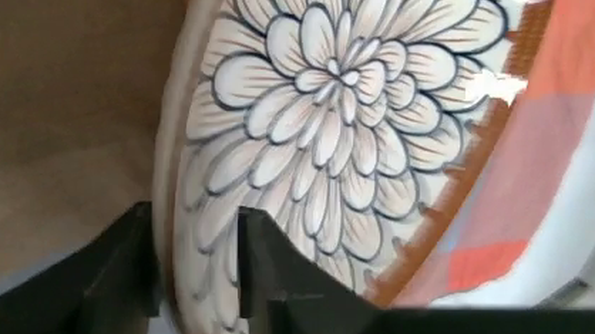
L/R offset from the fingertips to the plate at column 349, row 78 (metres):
right 0.051
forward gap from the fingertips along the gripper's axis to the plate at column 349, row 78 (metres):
0.066
